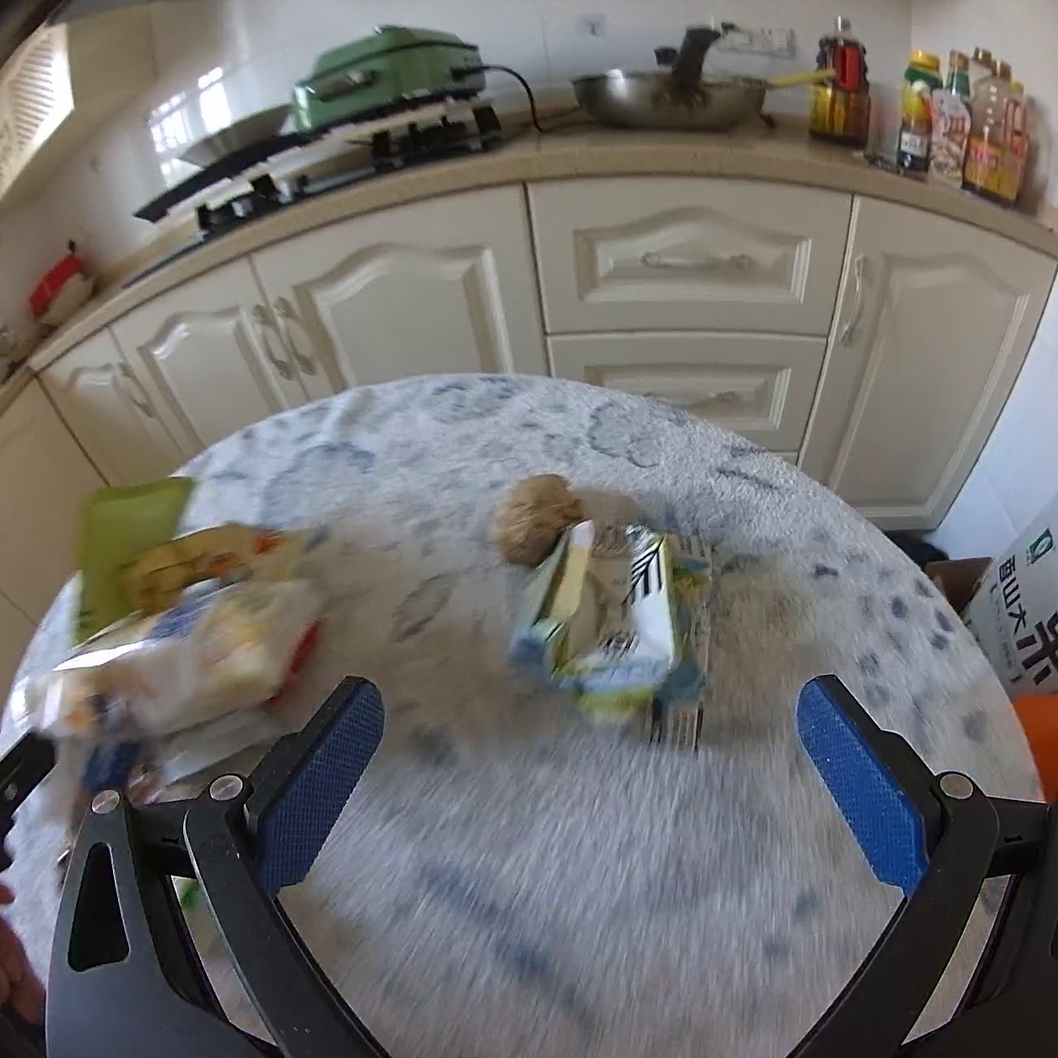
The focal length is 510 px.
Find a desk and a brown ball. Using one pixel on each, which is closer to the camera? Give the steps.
Desk: at (516, 854), depth ≈ 12.6 cm
Brown ball: at (534, 521), depth ≈ 17.7 cm
Comparison: 12.6 < 17.7
Answer: desk
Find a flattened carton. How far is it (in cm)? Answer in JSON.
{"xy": [606, 618], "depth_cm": 15.1}
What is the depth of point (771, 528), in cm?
19.4
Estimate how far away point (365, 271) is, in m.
0.553
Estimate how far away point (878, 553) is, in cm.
18.2
